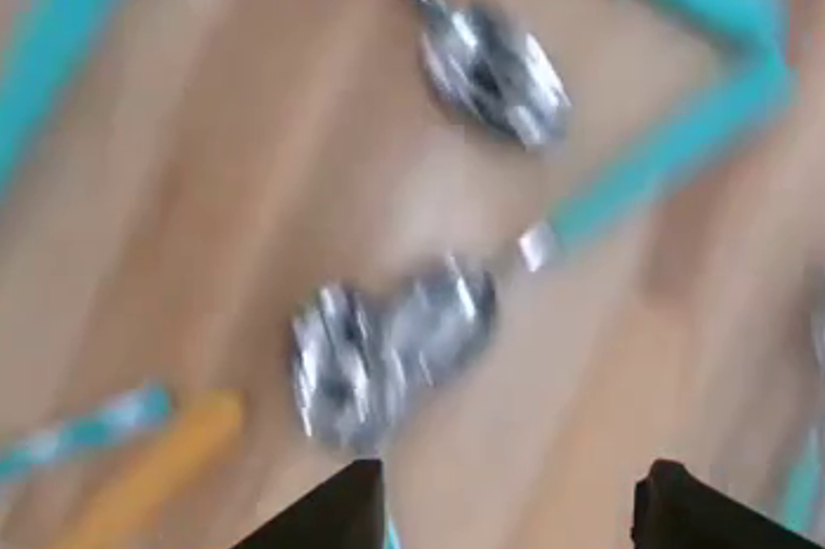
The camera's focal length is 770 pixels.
A person stands across from the camera looking straight at it. To that person, is the slanting teal handle at pixel (x=738, y=104) on the left or right side of the teal-and-white patterned handle at pixel (x=140, y=408)? Answer in JSON. Answer: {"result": "left"}
From the camera's view, to which side is the orange handle at pixel (x=126, y=503) displaced from the gripper, left or right? Answer in JSON. Answer: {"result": "left"}
Should the gripper head right in the camera's view if it wants to get sideways closer to the slanting teal handle at pixel (x=738, y=104)? Answer in JSON. Answer: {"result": "yes"}
